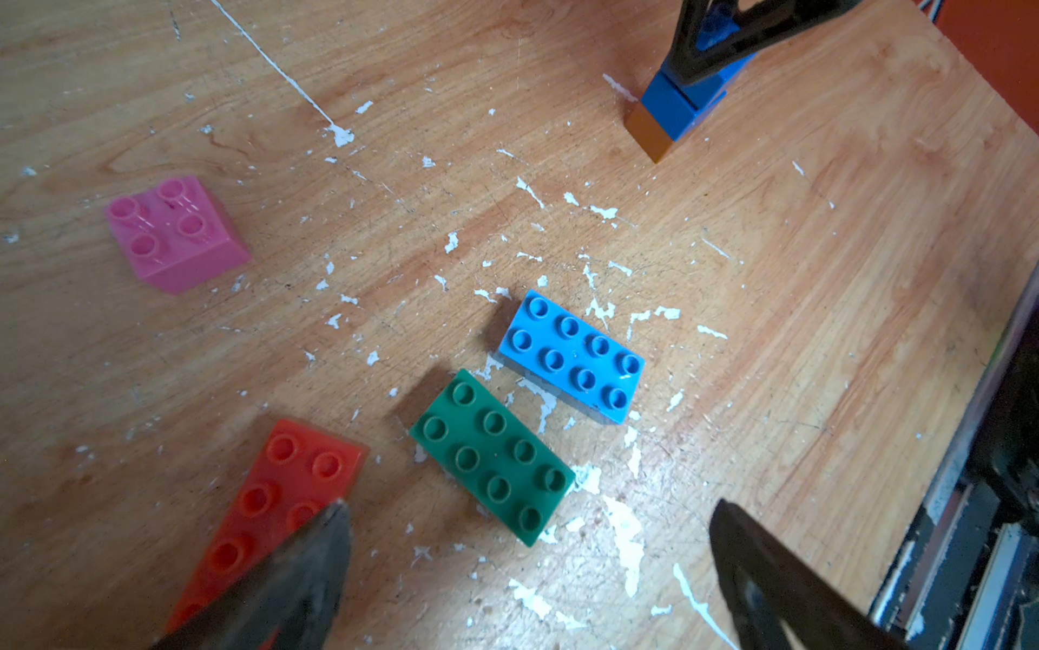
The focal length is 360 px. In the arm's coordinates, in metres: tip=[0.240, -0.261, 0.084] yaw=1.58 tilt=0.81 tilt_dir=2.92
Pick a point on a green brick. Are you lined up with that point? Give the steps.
Green brick: at (467, 429)
Spot straight below the gripper: (495, 496)
Offset right in the image ≈ -0.011 m
Offset up in the image ≈ 0.023 m
Image right, in the arm's axes = (cos(yaw), sin(yaw)) = (cos(1.58), sin(1.58)) = (-0.009, 1.000)
Image up, in the arm's axes = (-sin(yaw), cos(yaw)) = (-1.000, -0.009)
Move = offset right × image right + offset up × image up = -0.011 × (-0.009, 1.000) + 0.023 × (-1.000, -0.009) = (-0.023, -0.011) m
Target = tip + move = (0.240, -0.261) + (-0.023, -0.011) = (0.217, -0.272) m
Distance to move = √((-0.023)² + (-0.011)²) = 0.025 m
Lined up (within 0.02 m)? 0.025 ≥ 0.02, so no
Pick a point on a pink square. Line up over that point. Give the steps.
Pink square: at (175, 231)
Spot straight below the gripper: (495, 496)
Offset right in the image ≈ -0.127 m
Offset up in the image ≈ 0.091 m
Image right, in the arm's axes = (cos(yaw), sin(yaw)) = (cos(1.58), sin(1.58)) = (-0.009, 1.000)
Image up, in the arm's axes = (-sin(yaw), cos(yaw)) = (-1.000, -0.009)
Move = offset right × image right + offset up × image up = -0.127 × (-0.009, 1.000) + 0.091 × (-1.000, -0.009) = (-0.090, -0.128) m
Target = tip + move = (0.240, -0.261) + (-0.090, -0.128) = (0.150, -0.389) m
Distance to move = √((-0.090)² + (-0.128)²) = 0.156 m
Lined up before moving (within 0.02 m)? 0.156 ≥ 0.02, so no
